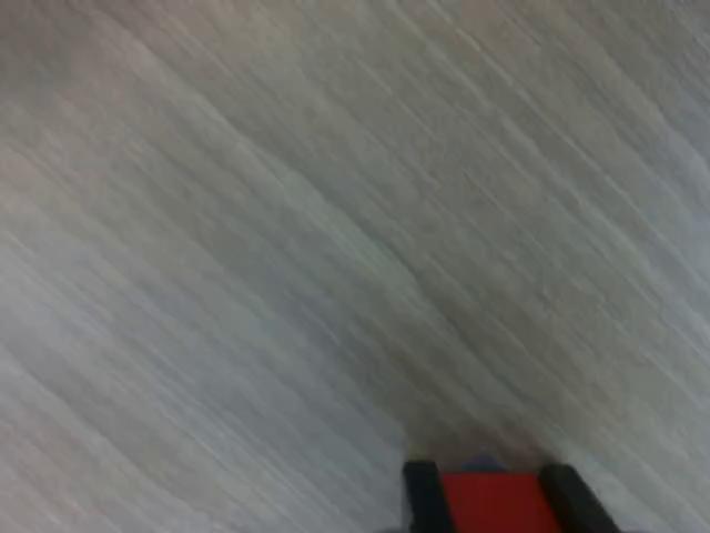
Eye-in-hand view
### Camera distance of the spot at pixel <507, 265>? [inches] Number only.
5.9

### I want to know how far the spot at pixel <397, 189> is from the camera. [inches] Number only.
5.8

### Estimate how far from the lens the spot at pixel <493, 429> is. [inches] Number only.
6.3

